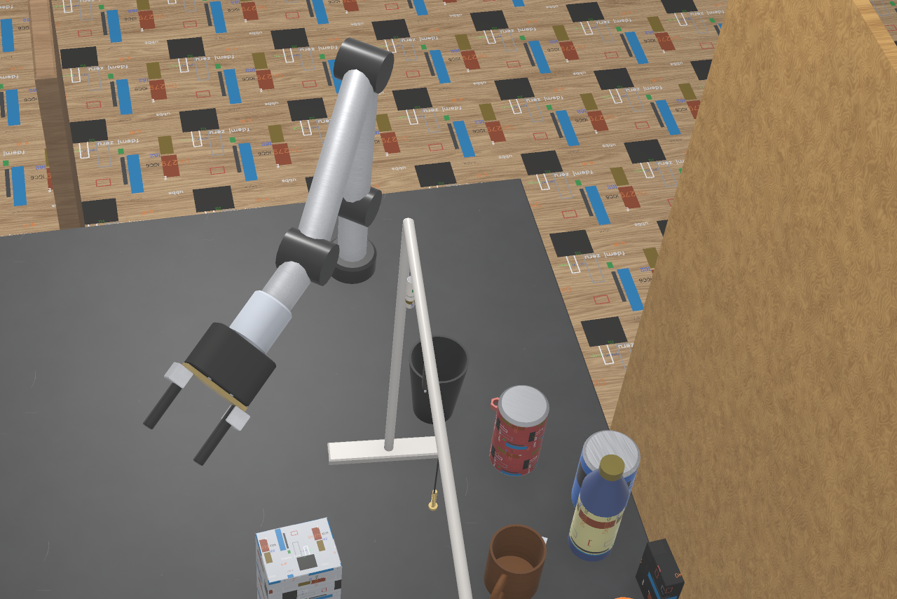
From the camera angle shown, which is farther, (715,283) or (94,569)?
(715,283)

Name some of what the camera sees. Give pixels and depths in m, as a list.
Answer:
- can (518, 430): 1.968 m
- cup (448, 372): 2.094 m

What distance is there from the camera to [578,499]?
1923 millimetres

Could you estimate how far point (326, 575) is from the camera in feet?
5.78

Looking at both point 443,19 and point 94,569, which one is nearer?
point 94,569

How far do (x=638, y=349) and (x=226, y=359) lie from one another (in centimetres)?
117.1

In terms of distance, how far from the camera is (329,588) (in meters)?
1.79

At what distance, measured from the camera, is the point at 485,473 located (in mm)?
2053

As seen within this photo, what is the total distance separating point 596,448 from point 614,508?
0.327 ft

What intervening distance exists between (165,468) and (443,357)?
39.4cm

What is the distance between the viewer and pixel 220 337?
1.82 m

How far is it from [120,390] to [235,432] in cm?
17.0

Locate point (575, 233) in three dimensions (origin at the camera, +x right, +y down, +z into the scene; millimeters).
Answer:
(299, -156, 3640)

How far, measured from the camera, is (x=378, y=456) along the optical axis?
2.04 m

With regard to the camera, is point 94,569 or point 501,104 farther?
point 501,104

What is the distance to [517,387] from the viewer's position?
199.5 centimetres

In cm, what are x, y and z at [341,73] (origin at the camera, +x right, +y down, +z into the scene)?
(-13.6, -28.6, 196.5)

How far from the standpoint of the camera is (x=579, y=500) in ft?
6.29
